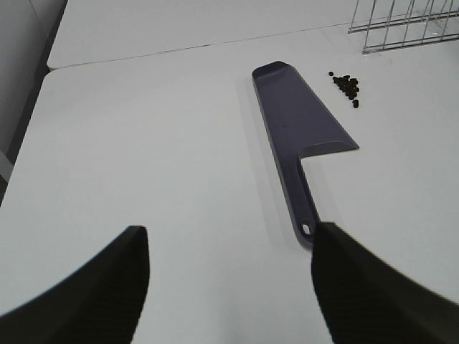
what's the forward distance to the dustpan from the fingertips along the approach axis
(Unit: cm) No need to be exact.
36 cm
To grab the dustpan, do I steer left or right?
right
